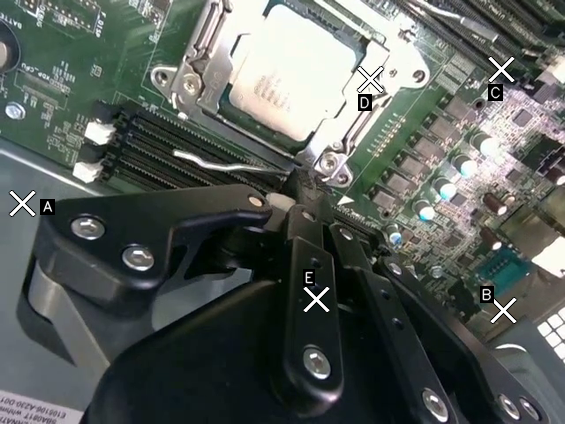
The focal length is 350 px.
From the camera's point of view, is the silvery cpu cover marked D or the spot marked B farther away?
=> spot marked B
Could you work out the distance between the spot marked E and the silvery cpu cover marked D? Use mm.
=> 102
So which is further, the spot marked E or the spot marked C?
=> spot marked C
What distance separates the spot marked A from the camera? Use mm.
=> 143
